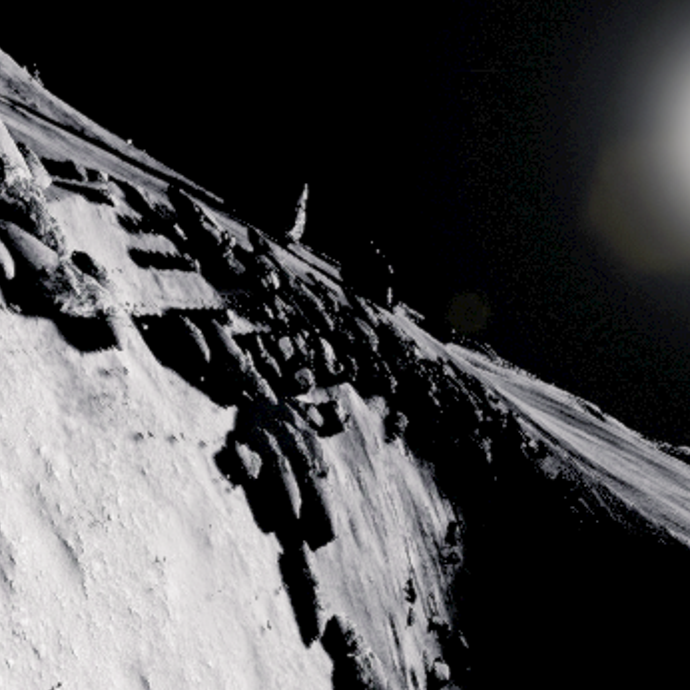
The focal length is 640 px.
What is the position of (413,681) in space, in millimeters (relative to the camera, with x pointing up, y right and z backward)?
(-8776, 1810, -16293)

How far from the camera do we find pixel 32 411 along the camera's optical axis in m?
7.95

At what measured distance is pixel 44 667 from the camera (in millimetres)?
6219

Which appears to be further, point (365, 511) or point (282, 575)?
point (365, 511)

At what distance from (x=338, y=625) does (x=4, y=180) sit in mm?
10369

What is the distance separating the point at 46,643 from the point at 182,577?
290cm

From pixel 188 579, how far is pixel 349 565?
284 inches

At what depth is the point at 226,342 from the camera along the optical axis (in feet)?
45.8

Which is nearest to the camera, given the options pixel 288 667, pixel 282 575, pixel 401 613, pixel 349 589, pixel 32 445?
pixel 32 445

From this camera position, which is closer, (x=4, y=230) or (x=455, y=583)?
(x=4, y=230)

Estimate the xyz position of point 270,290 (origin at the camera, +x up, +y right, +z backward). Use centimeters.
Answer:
(169, -233, -2049)

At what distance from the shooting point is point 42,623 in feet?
21.2

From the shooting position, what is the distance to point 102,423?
30.2ft

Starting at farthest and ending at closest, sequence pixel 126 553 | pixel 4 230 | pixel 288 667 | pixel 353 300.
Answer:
pixel 353 300
pixel 288 667
pixel 4 230
pixel 126 553

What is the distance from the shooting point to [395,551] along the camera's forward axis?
1876cm

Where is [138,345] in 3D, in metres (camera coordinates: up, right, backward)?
(-0.04, -3.60, -11.50)

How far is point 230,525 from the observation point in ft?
36.9

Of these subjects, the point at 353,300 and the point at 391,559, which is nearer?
the point at 391,559

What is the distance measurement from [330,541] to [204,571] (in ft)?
17.4

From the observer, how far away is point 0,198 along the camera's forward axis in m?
9.20

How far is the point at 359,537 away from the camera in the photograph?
667 inches

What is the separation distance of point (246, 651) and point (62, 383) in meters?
5.00

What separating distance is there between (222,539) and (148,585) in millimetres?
2476
